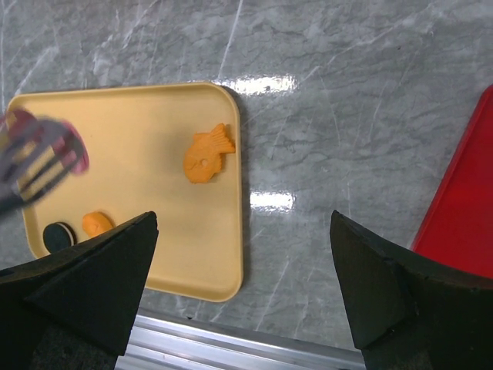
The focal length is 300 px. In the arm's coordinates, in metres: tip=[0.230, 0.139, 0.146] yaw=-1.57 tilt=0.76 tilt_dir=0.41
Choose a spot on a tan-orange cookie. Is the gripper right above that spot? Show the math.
Tan-orange cookie: at (202, 162)
Where the gripper would land: (300, 176)
Offset right in the picture ≈ -0.088 m
Offset up in the picture ≈ 0.012 m
Picture right, in the arm's axes = (cos(yaw), sin(yaw)) = (cos(-1.57), sin(-1.57)) = (0.001, -1.000)
Picture up, in the arm's axes = (-sin(yaw), cos(yaw)) = (1.000, 0.001)
Move = offset right * picture right + offset up * picture up = -0.088 * (0.001, -1.000) + 0.012 * (1.000, 0.001) = (0.012, 0.088) m
Target = tip + move = (0.230, 0.139) + (0.012, 0.088) = (0.242, 0.227) m
Distance to move = sqrt(0.012^2 + 0.088^2) = 0.089 m
Lined up (within 0.02 m)? 0.089 >= 0.02, so no
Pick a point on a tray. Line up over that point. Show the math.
Tray: at (137, 130)
Where the gripper would land: (300, 176)
Offset right in the picture ≈ -0.174 m
Offset up in the picture ≈ 0.040 m
Picture right, in the arm's axes = (cos(yaw), sin(yaw)) = (cos(-1.57), sin(-1.57)) = (0.001, -1.000)
Picture up, in the arm's axes = (-sin(yaw), cos(yaw)) = (1.000, 0.001)
Move = offset right * picture right + offset up * picture up = -0.174 * (0.001, -1.000) + 0.040 * (1.000, 0.001) = (0.040, 0.174) m
Target = tip + move = (0.230, 0.139) + (0.040, 0.174) = (0.270, 0.313) m
Distance to move = sqrt(0.040^2 + 0.174^2) = 0.179 m
Already lined up (within 0.02 m)? 0.179 >= 0.02, so no
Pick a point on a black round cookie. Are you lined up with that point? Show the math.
Black round cookie: at (58, 237)
Where the gripper would land: (300, 176)
Offset right in the picture ≈ -0.299 m
Offset up in the picture ≈ -0.092 m
Picture right, in the arm's axes = (cos(yaw), sin(yaw)) = (cos(-1.57), sin(-1.57)) = (0.001, -1.000)
Picture up, in the arm's axes = (-sin(yaw), cos(yaw)) = (1.000, 0.001)
Move = offset right * picture right + offset up * picture up = -0.299 * (0.001, -1.000) + (-0.092) * (1.000, 0.001) = (-0.092, 0.299) m
Target = tip + move = (0.230, 0.139) + (-0.092, 0.299) = (0.138, 0.438) m
Distance to move = sqrt((-0.092)^2 + 0.299^2) = 0.313 m
Lined up (within 0.02 m)? 0.313 >= 0.02, so no
